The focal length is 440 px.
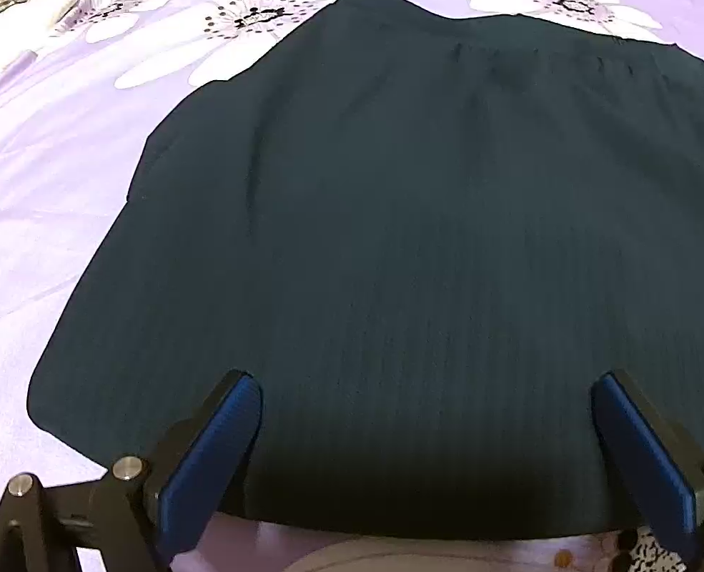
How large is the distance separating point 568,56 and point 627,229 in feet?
0.52

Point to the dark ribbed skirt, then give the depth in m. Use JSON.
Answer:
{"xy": [489, 247], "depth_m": 0.135}

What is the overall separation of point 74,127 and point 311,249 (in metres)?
0.24

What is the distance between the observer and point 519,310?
12.2 centimetres

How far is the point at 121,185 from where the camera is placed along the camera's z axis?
0.682 feet

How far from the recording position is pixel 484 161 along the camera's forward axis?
16.0 cm

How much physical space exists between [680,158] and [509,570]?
0.626ft

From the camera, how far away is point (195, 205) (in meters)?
0.15

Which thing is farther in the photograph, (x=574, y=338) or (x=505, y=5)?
(x=505, y=5)

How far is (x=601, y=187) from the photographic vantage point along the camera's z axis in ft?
0.49

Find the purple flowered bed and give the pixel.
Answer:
[3, 233]

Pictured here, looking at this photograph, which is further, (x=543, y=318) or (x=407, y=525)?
(x=543, y=318)

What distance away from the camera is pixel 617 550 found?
93 millimetres

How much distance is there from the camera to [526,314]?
0.399ft

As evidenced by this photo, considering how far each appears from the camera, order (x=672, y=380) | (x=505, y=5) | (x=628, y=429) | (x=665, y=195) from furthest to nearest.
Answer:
(x=505, y=5) → (x=665, y=195) → (x=672, y=380) → (x=628, y=429)

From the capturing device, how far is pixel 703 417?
96 millimetres

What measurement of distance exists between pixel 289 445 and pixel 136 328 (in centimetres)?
6.0

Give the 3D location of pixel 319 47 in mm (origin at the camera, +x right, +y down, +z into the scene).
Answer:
(-22, -130, 216)

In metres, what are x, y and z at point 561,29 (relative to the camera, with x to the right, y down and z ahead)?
(0.146, -0.188, 0.252)
